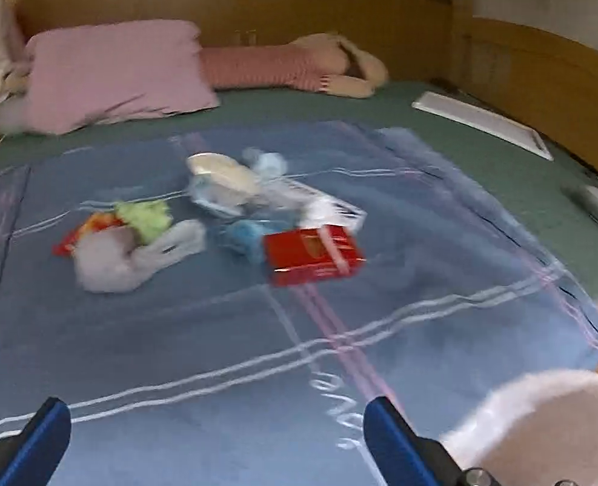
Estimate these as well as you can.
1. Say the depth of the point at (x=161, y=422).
Roughly 0.229 metres
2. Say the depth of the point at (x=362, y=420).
Roughly 0.252 metres
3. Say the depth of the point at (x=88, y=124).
Roughly 0.775 metres
